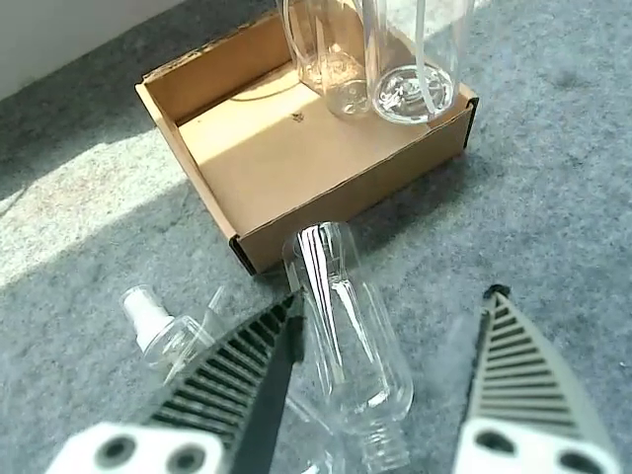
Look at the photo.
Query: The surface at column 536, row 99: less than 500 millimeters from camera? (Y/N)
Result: Y
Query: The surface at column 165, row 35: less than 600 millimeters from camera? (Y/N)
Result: Y
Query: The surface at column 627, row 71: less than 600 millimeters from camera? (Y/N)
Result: Y
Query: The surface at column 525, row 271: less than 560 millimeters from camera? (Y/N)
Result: Y
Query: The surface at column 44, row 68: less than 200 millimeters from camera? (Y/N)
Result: N
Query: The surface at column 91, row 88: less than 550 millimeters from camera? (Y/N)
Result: Y
